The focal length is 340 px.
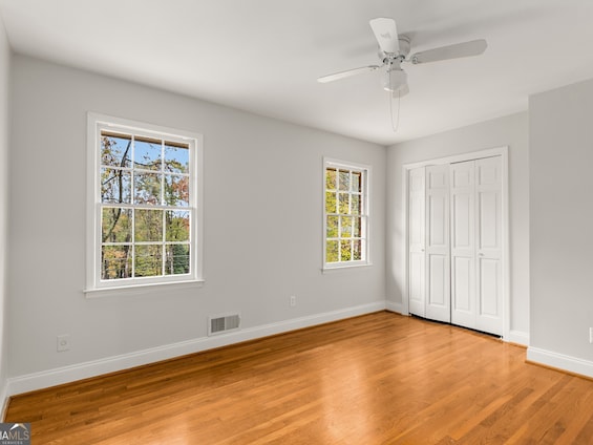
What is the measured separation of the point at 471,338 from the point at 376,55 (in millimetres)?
3453

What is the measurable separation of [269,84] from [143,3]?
4.46 ft

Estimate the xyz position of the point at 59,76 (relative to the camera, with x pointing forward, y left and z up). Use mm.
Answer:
(2926, 2000, 1234)

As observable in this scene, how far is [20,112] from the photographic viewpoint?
2.77m

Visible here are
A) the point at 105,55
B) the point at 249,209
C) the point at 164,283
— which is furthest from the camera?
the point at 249,209

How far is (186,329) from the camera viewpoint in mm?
3593

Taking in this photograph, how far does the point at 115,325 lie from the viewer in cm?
317

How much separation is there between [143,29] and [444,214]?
417cm

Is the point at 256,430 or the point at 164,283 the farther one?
the point at 164,283

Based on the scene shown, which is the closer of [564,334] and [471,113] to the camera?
[564,334]

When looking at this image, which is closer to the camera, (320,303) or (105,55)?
(105,55)

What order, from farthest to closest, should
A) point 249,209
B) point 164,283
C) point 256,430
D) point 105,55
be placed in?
point 249,209 > point 164,283 > point 105,55 > point 256,430

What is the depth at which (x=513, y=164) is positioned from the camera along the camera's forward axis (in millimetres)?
4078

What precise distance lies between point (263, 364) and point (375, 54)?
9.71 feet

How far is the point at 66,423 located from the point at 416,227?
463 cm

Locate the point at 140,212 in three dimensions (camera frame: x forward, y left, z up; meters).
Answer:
(3.40, 1.54, 0.10)

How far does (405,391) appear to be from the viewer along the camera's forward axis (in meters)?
2.82

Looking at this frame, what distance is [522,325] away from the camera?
13.0 ft

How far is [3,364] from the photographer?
100 inches

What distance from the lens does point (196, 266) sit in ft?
12.1

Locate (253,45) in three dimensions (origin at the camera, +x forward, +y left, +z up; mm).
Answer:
(2607, 325, 1337)

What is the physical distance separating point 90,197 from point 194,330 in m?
1.65

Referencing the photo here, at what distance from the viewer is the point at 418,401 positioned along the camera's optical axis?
105 inches
